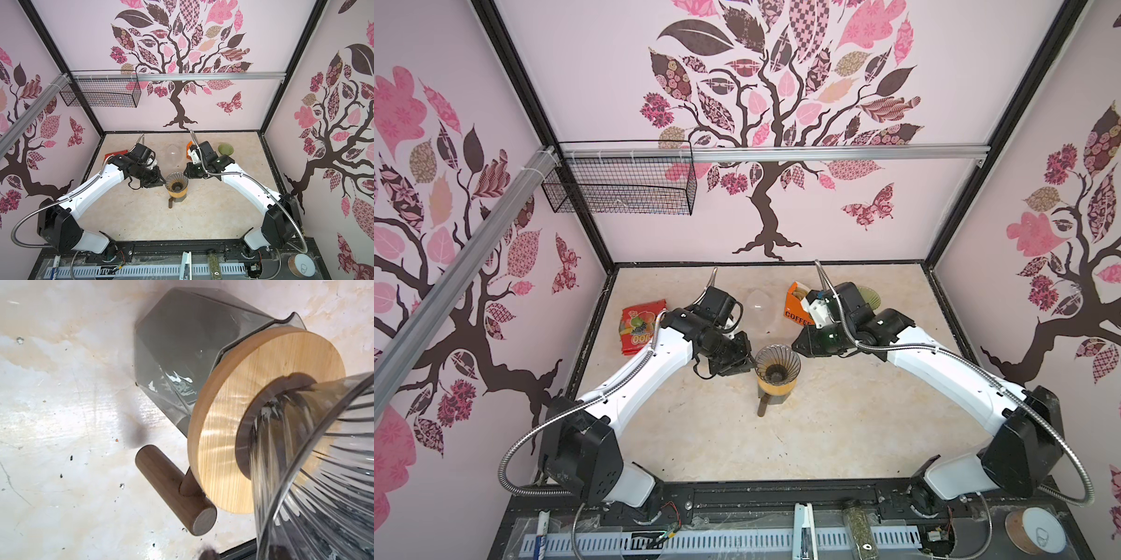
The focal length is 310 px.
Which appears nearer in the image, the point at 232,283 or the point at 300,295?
the point at 232,283

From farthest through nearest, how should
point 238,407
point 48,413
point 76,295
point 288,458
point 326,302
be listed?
point 326,302, point 48,413, point 76,295, point 238,407, point 288,458

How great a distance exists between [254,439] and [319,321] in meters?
0.196

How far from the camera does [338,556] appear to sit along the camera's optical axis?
148mm

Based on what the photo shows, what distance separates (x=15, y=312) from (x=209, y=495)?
0.142m

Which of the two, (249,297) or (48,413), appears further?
(249,297)

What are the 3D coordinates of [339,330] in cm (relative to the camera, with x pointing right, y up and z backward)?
(16.0, 8.8, -29.8)

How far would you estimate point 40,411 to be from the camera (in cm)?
21.7

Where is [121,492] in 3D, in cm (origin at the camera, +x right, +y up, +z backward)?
(-4.9, -5.3, -27.1)

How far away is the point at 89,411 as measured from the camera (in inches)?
9.05

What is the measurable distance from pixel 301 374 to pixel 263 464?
0.177 feet

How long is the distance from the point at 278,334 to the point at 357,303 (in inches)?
8.75

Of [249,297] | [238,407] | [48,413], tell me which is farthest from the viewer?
[249,297]

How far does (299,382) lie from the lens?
151 mm

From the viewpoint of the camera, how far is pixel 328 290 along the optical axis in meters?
0.271

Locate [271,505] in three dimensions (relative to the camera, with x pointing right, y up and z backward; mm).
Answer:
(28, -26, -101)

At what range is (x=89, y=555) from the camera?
284 millimetres

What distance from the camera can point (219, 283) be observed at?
226 millimetres

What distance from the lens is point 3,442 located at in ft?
0.713

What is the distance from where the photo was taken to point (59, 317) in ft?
0.646

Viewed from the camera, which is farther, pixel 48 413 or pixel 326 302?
pixel 326 302

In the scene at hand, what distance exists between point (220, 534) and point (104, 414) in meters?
0.192

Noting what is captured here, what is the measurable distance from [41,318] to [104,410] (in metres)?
0.068
